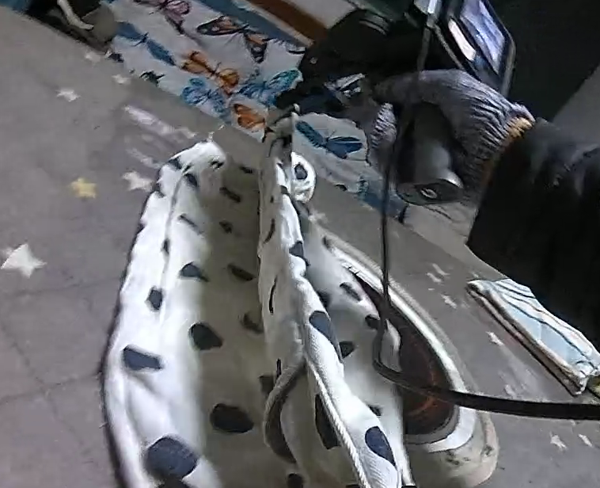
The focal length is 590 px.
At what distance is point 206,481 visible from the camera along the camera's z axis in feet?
0.720

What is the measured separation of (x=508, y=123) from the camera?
0.344 meters

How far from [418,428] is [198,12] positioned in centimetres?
184.7

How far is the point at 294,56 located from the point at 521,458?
1840 mm

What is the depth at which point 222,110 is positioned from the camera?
1902 millimetres

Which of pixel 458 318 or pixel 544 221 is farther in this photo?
pixel 458 318

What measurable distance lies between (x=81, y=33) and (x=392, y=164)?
140.5 cm

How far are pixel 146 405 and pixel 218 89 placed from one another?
1.816m

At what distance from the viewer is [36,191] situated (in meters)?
0.336

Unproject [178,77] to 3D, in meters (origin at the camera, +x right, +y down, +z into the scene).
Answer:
(-0.399, -0.548, 1.836)

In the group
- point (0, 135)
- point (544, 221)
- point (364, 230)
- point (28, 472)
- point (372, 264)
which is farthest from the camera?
point (364, 230)

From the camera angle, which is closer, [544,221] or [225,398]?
[225,398]

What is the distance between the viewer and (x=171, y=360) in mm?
272

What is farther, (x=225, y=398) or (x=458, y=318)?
(x=458, y=318)

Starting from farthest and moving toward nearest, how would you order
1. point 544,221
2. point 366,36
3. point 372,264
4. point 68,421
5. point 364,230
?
point 364,230, point 372,264, point 366,36, point 544,221, point 68,421

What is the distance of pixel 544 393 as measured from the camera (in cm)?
59.8

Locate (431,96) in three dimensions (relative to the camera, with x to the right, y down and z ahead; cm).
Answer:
(8.3, -9.9, 37.3)

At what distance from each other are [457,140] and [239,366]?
7.61 inches

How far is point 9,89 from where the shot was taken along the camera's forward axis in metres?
0.431

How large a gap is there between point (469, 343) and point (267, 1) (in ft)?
6.891

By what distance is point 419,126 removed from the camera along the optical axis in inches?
14.77

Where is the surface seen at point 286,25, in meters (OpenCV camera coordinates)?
(-0.078, -0.907, 2.324)

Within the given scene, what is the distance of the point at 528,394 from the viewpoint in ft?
1.864
